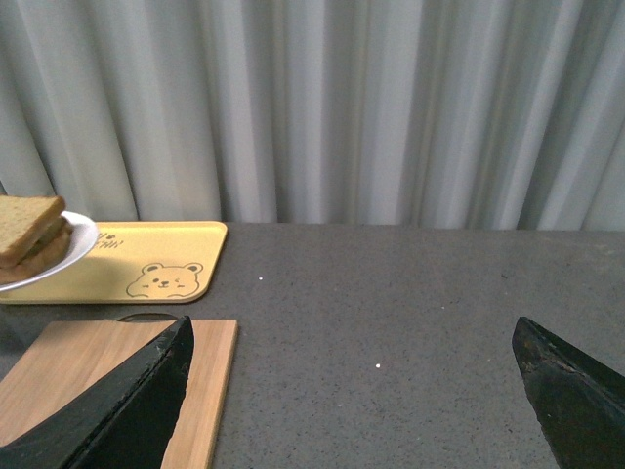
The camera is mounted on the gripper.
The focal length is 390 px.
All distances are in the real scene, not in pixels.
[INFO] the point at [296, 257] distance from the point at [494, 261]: 325 millimetres
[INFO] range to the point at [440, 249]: 666 millimetres
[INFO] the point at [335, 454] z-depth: 349 millimetres
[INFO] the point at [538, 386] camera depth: 89 millimetres
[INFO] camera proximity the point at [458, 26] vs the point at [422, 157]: the point at [458, 26]
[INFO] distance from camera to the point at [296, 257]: 648 millimetres
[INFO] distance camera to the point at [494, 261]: 633 millimetres
